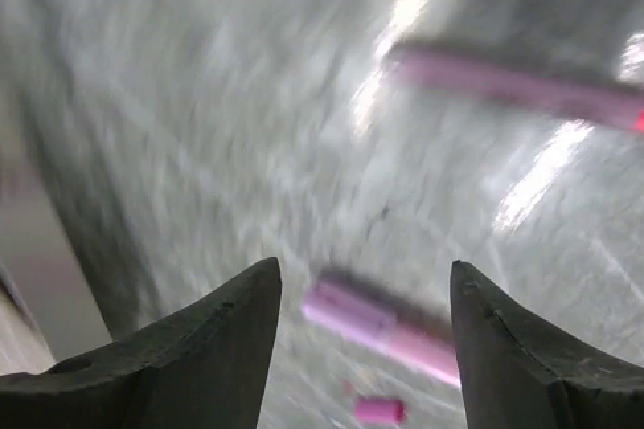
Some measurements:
Let me know the depth of the pink cap at (369,409). Report lengths in m.

Around 0.311 metres

From this vantage point, how far off is the lilac cap at (332,306) (m)?

Around 0.244 metres

Set the gripper width for the lilac cap at (332,306): how wide is it (m)?

Around 0.020 metres

Can you estimate how long the lilac cap at (332,306) is (m)?

Around 0.041 metres

how far is it the lilac cap at (332,306) to the pink cap at (369,409)
Report lengths in m.

Around 0.101 metres

